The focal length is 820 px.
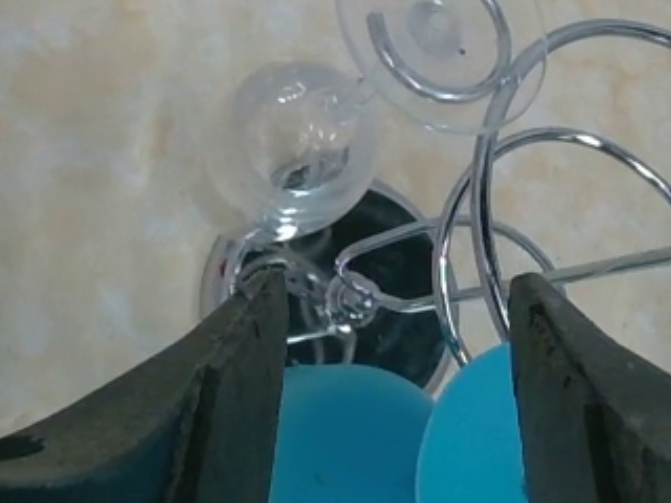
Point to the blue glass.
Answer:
[342,470]

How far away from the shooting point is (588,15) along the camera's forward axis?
0.583 m

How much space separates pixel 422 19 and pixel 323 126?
8.2cm

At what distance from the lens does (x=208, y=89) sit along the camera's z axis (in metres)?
0.450

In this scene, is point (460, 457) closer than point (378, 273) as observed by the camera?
Yes

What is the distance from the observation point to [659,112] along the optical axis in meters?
0.596

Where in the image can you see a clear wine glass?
(292, 135)

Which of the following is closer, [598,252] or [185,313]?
[185,313]

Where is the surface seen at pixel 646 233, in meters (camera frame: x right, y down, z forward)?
(0.221, -0.013, 0.568)

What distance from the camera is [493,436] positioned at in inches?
8.17

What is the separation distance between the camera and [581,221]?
21.47 inches

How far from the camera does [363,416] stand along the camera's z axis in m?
0.283

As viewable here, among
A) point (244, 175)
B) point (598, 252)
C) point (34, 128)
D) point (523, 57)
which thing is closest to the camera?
point (523, 57)

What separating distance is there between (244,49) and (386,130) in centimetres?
9.8

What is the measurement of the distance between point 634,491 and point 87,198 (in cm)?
37.7

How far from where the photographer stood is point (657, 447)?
0.236ft

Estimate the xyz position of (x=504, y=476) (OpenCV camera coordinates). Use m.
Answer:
(0.043, 0.056, 0.207)

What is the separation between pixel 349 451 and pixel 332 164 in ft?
0.350

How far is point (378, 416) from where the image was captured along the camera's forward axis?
283 millimetres
